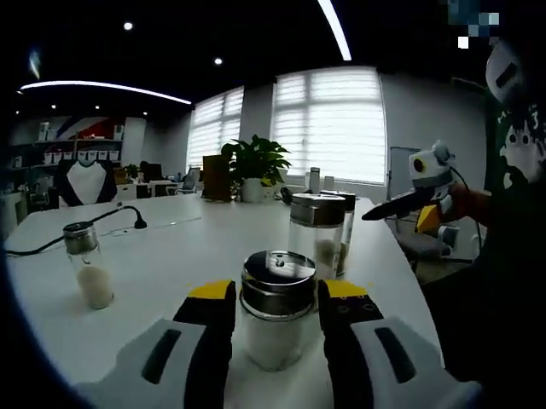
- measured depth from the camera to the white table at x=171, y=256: 0.8 feet
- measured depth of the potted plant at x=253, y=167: 3.0 feet
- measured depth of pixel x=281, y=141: 8.6 feet
